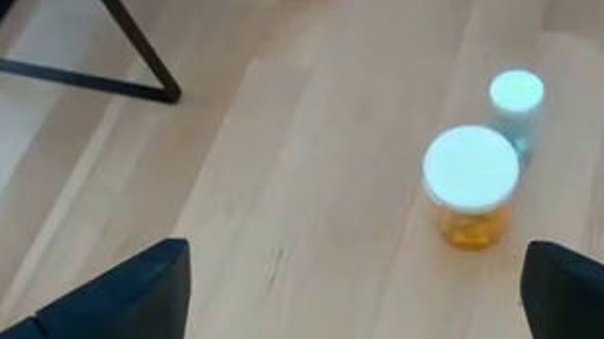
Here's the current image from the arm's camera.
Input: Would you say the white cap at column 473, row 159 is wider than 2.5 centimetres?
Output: yes
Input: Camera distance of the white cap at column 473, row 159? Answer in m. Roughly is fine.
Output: 0.31 metres
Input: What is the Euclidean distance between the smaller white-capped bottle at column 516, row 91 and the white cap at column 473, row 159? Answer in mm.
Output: 48 millimetres
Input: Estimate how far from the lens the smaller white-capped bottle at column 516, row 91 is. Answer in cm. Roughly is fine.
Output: 33 centimetres
